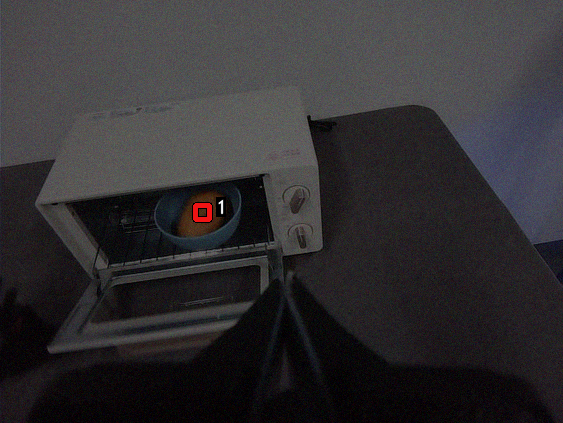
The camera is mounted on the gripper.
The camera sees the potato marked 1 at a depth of 56 centimeters.
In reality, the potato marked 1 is 7 centimeters wide.
